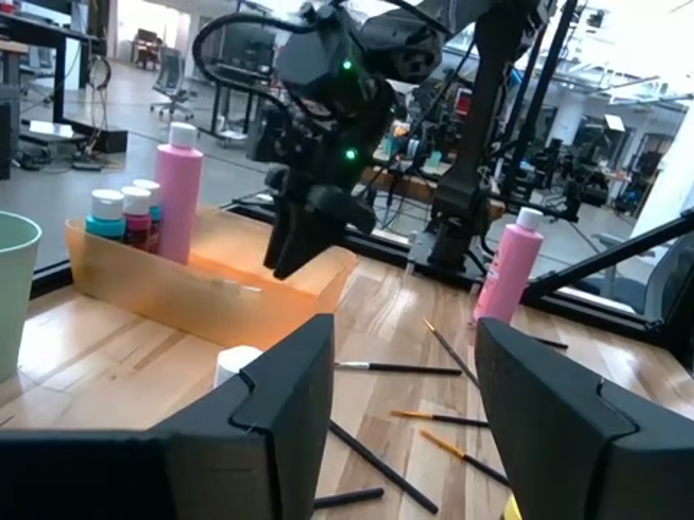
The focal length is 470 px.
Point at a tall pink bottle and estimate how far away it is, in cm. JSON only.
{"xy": [521, 243], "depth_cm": 57.3}
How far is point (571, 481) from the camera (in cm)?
6.6
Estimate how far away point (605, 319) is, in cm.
78.3
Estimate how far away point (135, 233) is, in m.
0.478
